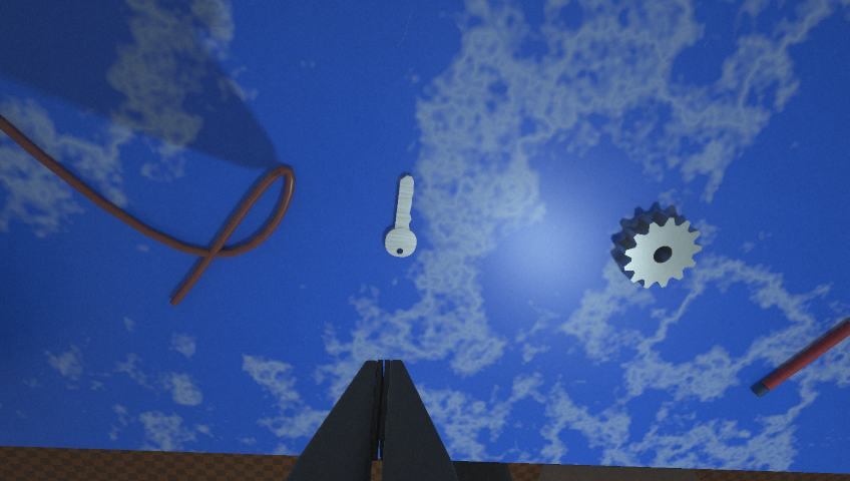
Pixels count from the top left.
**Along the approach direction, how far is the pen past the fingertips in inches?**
Close to 4.1 inches.

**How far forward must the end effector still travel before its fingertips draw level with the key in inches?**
4.0 inches along the approach axis.

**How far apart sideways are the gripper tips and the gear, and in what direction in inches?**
Probably 6.5 inches right.

